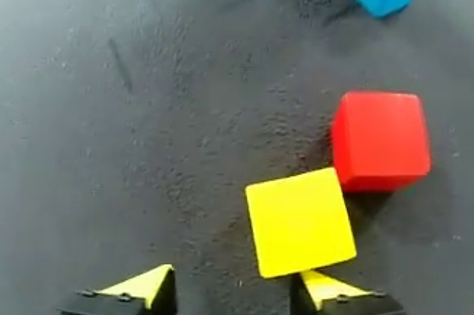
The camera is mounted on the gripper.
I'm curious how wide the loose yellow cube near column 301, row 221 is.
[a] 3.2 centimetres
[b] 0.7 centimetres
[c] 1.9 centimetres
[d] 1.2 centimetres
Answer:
a
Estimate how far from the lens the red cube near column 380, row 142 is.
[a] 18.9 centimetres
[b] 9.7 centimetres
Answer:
b
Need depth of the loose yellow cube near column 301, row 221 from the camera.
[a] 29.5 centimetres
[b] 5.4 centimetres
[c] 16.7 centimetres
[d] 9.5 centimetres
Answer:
d
